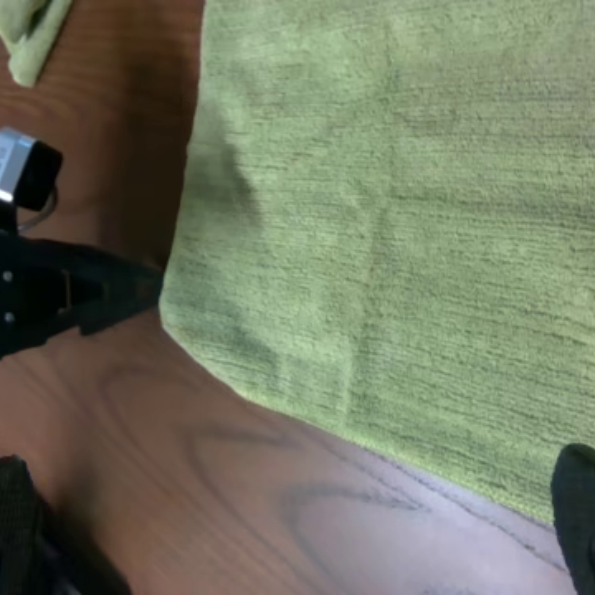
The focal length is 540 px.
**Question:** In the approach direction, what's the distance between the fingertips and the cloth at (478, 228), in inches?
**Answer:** Approximately 6.4 in.

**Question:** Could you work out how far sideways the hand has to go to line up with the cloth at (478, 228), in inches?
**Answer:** Looks like 3.5 in right.

